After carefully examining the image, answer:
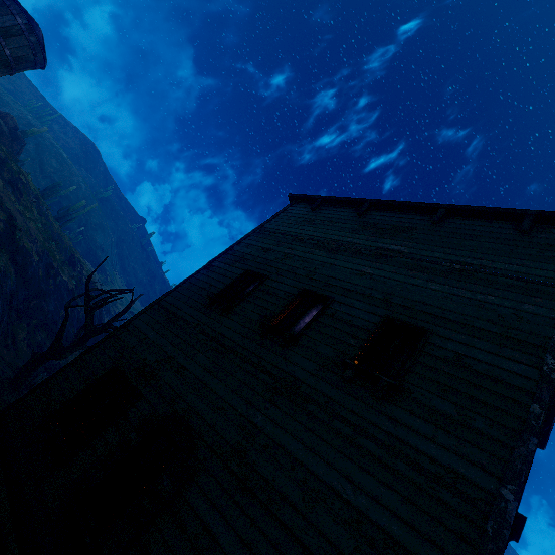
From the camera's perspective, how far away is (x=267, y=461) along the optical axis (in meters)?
4.48

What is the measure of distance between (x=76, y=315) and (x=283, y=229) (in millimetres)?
25087

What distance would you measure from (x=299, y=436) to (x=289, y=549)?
1262 millimetres

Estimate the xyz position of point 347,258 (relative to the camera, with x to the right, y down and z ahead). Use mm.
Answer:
(1704, -464, 7876)

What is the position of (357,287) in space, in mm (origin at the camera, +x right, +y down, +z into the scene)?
(1713, 196, 6936)

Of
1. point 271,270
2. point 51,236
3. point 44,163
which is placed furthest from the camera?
point 44,163

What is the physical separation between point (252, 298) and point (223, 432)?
3.26 meters

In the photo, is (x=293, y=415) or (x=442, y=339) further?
(x=442, y=339)

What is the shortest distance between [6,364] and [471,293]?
19.5 metres

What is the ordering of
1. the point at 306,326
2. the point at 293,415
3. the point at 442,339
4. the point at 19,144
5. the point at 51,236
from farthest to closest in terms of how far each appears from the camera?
the point at 19,144 → the point at 51,236 → the point at 306,326 → the point at 442,339 → the point at 293,415

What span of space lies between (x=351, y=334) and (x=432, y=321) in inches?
55.3

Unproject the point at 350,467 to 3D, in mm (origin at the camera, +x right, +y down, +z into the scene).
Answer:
(927, 2408, 4162)

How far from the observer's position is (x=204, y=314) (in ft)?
25.1

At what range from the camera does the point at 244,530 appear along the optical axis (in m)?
3.91

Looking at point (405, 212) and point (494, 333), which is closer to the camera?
point (494, 333)

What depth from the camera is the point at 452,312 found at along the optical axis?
5.71 metres

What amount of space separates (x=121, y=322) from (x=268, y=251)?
141 feet

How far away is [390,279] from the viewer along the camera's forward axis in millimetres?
6849

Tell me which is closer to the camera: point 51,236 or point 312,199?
point 312,199

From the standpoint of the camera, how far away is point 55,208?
5030 centimetres

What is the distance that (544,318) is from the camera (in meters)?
5.13

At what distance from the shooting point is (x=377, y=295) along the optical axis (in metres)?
6.56

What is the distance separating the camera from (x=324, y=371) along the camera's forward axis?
5.44 metres
